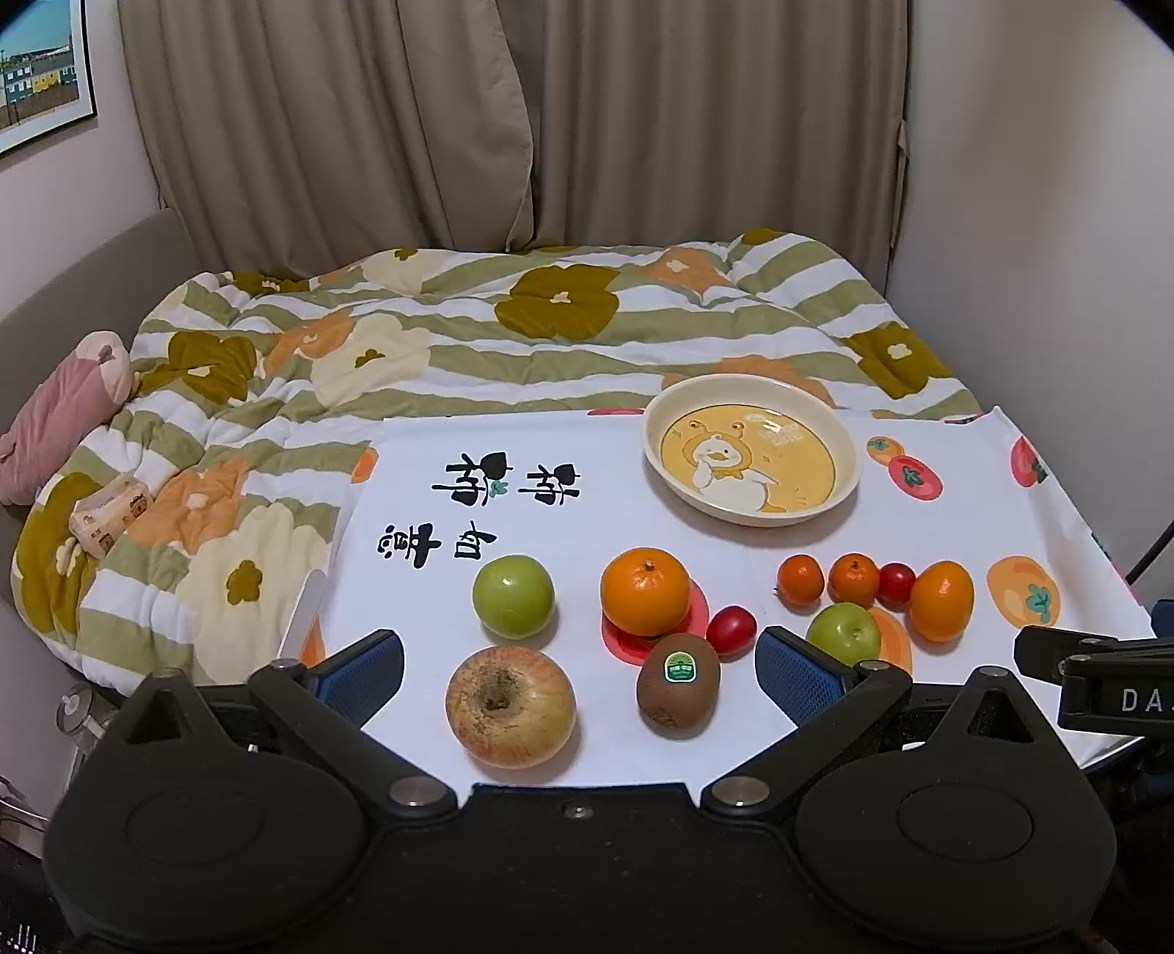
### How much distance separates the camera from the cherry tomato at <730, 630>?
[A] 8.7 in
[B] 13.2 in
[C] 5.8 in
[B] 13.2 in

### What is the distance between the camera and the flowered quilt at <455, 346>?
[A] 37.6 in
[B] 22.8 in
[A] 37.6 in

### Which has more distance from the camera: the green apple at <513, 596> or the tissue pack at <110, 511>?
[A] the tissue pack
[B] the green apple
[A] the tissue pack

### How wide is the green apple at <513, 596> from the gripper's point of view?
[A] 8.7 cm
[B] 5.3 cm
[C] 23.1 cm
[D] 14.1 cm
[B] 5.3 cm

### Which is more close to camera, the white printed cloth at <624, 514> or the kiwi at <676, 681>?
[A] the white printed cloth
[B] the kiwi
[B] the kiwi

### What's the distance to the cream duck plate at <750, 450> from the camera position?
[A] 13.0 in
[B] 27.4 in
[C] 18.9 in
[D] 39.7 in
[C] 18.9 in

